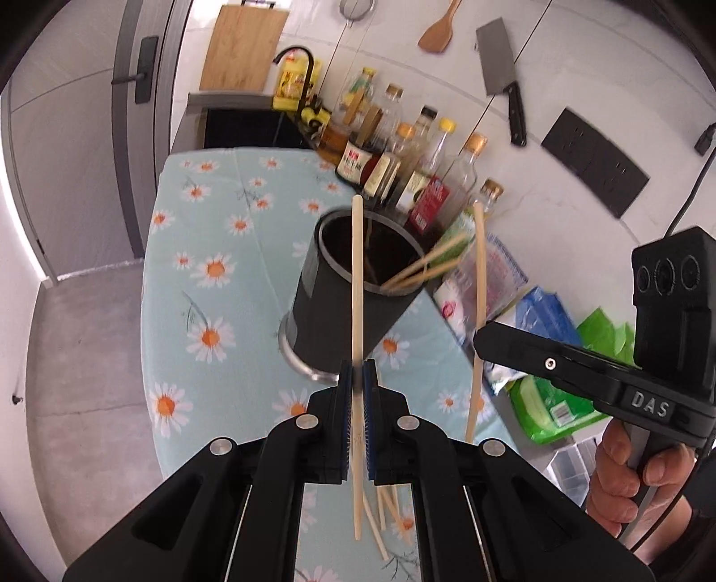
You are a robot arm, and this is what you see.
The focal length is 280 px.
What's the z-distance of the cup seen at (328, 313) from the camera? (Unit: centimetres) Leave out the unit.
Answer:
23.0
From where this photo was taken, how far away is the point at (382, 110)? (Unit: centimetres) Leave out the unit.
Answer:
47.9
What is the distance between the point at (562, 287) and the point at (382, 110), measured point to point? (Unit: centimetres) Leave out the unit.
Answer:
48.0
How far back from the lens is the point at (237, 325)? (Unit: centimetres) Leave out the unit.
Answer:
31.3
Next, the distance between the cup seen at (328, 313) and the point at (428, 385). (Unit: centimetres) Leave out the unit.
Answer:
20.5
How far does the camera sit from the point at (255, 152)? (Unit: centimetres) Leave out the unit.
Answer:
57.3
